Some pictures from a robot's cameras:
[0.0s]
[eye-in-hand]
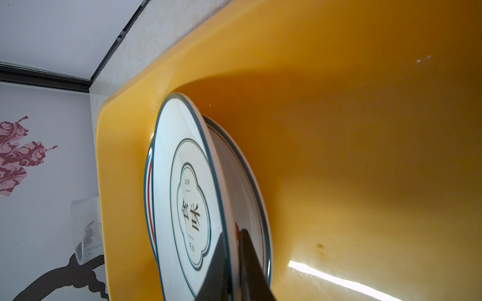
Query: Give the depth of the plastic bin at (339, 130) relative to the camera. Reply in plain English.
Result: From the viewpoint of this photo, the plastic bin at (339, 130) is 10.3 centimetres away.
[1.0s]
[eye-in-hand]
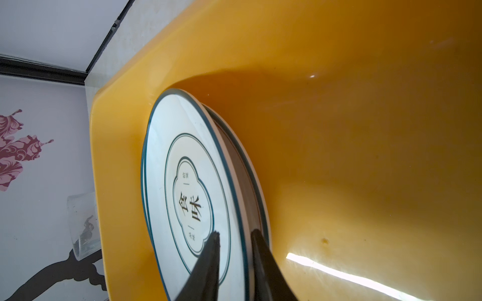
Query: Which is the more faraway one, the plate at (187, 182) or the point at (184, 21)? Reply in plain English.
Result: Of the pair the plate at (187, 182) and the point at (184, 21), the one farther out is the plate at (187, 182).
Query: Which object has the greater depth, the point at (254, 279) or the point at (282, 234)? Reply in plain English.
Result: Out of the point at (254, 279) and the point at (282, 234), the one further from the camera is the point at (282, 234).
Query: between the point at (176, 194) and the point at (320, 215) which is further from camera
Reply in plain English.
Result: Comparing the point at (320, 215) and the point at (176, 194), the more distant object is the point at (176, 194).
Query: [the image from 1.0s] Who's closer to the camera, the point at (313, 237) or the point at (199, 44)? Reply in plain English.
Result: Of the point at (313, 237) and the point at (199, 44), nearest the camera position is the point at (199, 44).
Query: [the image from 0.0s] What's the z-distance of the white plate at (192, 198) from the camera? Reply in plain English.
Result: The white plate at (192, 198) appears at a camera distance of 14.1 centimetres.
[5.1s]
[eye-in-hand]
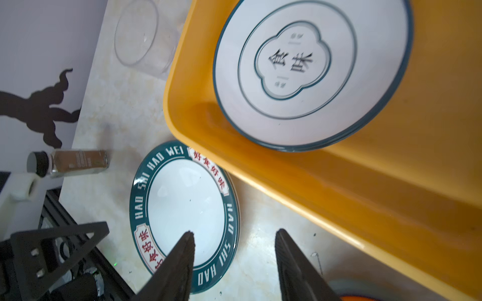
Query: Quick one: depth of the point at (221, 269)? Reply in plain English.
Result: The distance from the camera to the point at (221, 269) comes out to 21.1 centimetres.
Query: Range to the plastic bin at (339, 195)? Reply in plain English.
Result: The depth of the plastic bin at (339, 195) is 17.9 centimetres.
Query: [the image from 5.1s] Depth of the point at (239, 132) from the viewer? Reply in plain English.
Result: The point at (239, 132) lies at roughly 20.3 centimetres from the camera.
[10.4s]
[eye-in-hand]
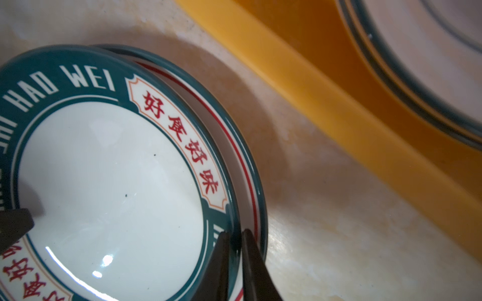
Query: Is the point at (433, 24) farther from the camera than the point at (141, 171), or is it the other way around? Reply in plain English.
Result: Between the point at (433, 24) and the point at (141, 171), the object deeper in the scene is the point at (141, 171).
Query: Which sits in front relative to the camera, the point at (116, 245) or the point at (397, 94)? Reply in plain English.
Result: Between the point at (116, 245) and the point at (397, 94), the one that comes first in depth is the point at (397, 94).
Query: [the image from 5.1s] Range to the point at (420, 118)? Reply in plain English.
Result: The distance from the camera to the point at (420, 118) is 16.1 centimetres.
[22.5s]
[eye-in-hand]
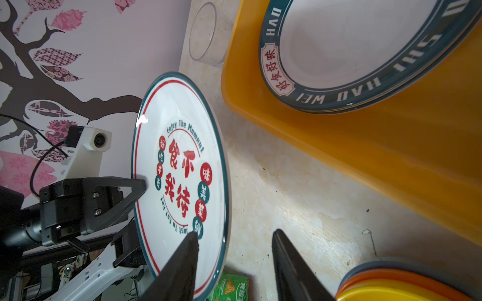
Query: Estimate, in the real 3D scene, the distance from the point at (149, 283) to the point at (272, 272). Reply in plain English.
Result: In the real scene, the point at (149, 283) and the point at (272, 272) are separated by 62.9 centimetres, point to point.
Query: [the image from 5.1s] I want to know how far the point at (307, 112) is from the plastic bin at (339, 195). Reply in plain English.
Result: distance from the point at (307, 112) to the plastic bin at (339, 195) is roughly 8.9 centimetres
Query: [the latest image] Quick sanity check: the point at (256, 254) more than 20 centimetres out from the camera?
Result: yes
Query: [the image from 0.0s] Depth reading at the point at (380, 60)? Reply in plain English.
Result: The point at (380, 60) is at a depth of 8.7 centimetres.
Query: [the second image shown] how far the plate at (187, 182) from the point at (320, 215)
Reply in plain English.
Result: The distance separating the plate at (187, 182) and the point at (320, 215) is roughly 10.8 centimetres.
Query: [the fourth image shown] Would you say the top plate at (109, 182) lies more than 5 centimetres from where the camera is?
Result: yes
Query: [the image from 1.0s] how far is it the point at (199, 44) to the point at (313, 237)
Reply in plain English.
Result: The actual distance between the point at (199, 44) and the point at (313, 237) is close to 13.5 centimetres.
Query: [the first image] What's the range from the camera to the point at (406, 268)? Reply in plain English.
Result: The point at (406, 268) has a depth from the camera of 8.9 centimetres.
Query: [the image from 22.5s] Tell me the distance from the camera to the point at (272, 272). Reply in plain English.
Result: The point at (272, 272) lies at roughly 25.6 centimetres from the camera.
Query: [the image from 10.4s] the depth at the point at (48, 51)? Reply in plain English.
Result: Looking through the camera, the point at (48, 51) is about 9.0 centimetres away.
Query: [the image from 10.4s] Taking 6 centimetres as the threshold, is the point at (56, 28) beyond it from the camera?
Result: yes
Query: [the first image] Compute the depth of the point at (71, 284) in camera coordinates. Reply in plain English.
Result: The point at (71, 284) has a depth from the camera of 48.7 centimetres.
